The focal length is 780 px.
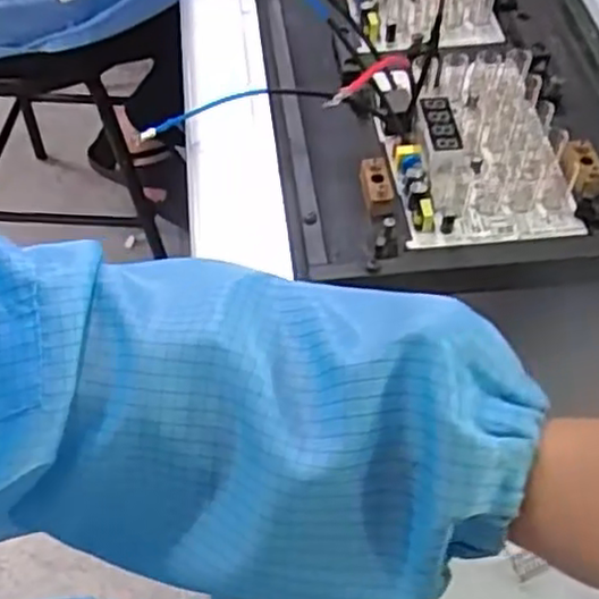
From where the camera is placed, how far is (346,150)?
1.413ft

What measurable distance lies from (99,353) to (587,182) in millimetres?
268

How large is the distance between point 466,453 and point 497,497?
0.017 m

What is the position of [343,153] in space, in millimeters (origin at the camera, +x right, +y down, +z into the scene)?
(24, -79, 430)

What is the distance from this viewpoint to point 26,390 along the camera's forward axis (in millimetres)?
263

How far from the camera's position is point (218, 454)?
0.262 metres

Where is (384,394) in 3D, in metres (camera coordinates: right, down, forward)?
(0.026, 0.030, 0.243)

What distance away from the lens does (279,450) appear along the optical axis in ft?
0.802

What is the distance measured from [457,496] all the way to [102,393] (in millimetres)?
125

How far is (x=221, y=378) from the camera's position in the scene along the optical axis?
259 millimetres

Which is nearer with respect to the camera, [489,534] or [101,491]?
[489,534]

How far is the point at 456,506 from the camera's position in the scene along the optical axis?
0.735 ft

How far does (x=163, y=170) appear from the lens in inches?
47.32

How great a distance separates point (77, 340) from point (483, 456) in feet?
0.465

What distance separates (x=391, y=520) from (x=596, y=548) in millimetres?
61

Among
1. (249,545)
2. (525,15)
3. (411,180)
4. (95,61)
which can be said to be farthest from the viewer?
(95,61)

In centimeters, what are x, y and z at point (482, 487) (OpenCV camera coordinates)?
(5.3, 5.5, 22.5)

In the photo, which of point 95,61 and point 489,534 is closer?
point 489,534

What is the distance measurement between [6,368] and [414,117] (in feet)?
0.871

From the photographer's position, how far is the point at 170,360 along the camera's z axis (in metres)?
0.260

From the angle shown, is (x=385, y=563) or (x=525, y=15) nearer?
(x=385, y=563)

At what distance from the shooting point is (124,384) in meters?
0.265

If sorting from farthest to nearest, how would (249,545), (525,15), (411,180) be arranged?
(525,15), (411,180), (249,545)
